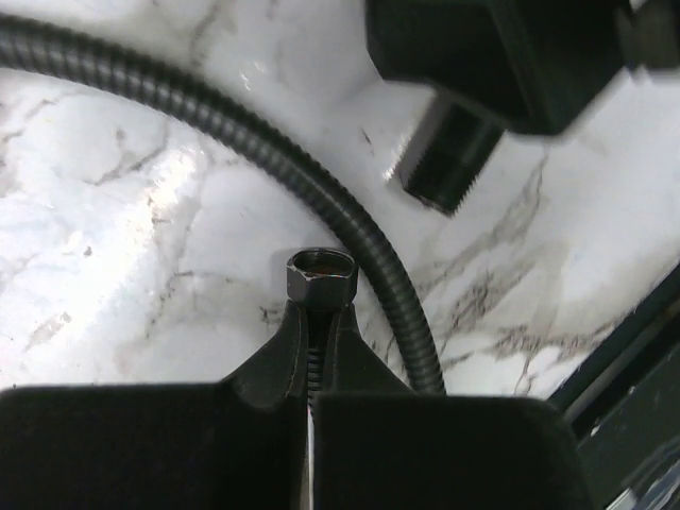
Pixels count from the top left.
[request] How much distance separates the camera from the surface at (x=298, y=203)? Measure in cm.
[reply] 14.4
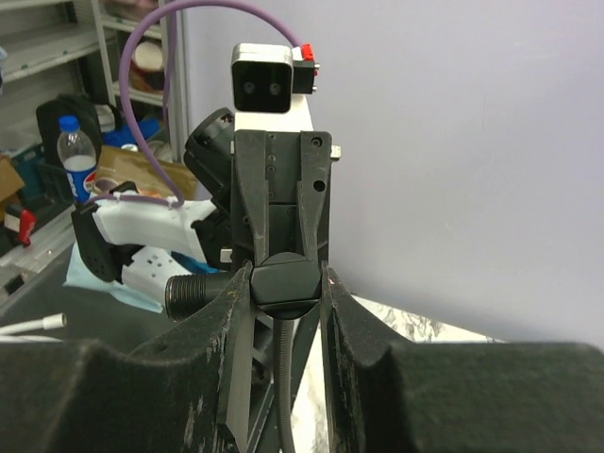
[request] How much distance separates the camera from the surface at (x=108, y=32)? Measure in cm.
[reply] 217.9
